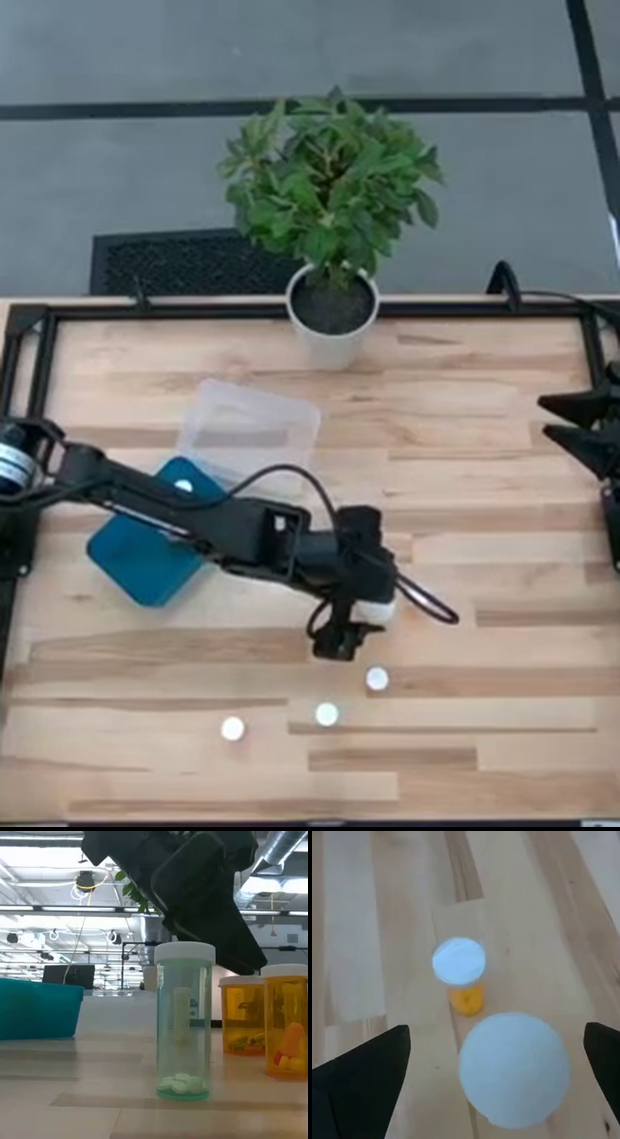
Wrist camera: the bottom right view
Given the wrist camera frame, should the end effector be moved up or down to point directly at the white-capped bottle at (513, 1068)? Down.
